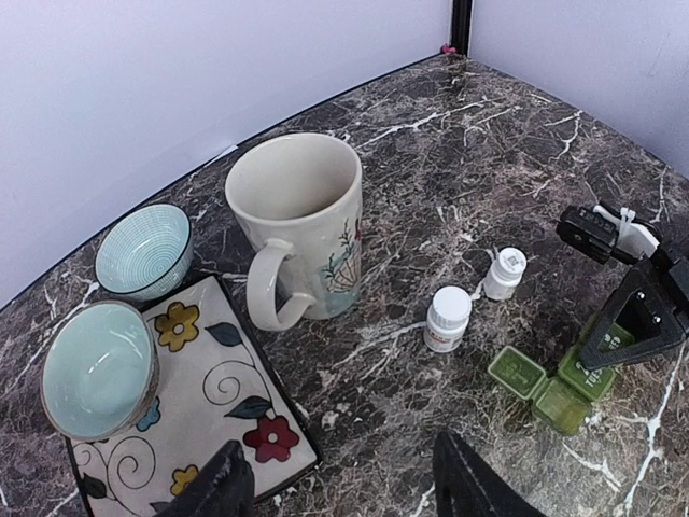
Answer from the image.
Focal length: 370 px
Q1. please estimate depth for the flowered tray at pixel (215, 388)
A1. 285 millimeters

Q2. the depth at point (432, 65)?
A2. 614 millimeters

Q3. Distance from camera: which is greater, the organizer at pixel (544, 386) or point (101, 56)?
A3. Point (101, 56)

Q4. Which of these is closer to the viewer: the pale green bowl at pixel (97, 368) or the striped blue bowl at pixel (143, 250)?
A4. The pale green bowl

Q5. how about point (113, 284), is it farther than 200 millimeters from the camera
A5. Yes

